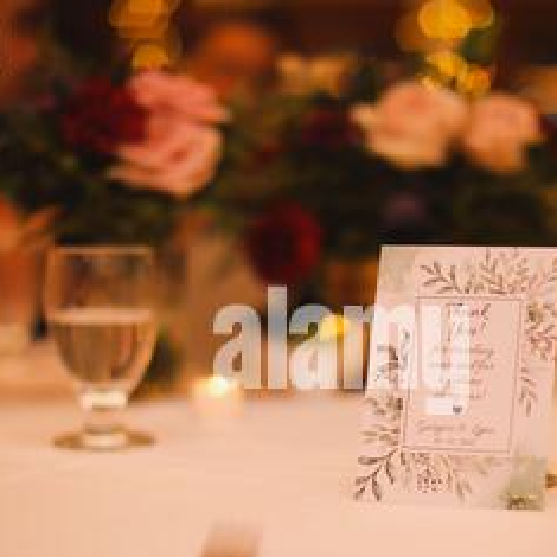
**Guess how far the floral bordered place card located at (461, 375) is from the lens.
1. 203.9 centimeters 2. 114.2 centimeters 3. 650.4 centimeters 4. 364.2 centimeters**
2

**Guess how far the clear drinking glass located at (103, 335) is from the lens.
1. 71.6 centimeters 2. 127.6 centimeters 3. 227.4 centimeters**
2

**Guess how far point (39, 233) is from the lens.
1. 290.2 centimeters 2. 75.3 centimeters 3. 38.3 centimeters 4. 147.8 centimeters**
4

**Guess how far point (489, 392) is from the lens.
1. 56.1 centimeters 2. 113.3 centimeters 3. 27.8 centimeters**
2

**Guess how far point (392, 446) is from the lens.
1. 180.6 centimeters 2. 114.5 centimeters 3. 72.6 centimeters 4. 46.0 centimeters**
2

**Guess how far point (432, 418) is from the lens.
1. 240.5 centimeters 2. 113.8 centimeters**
2

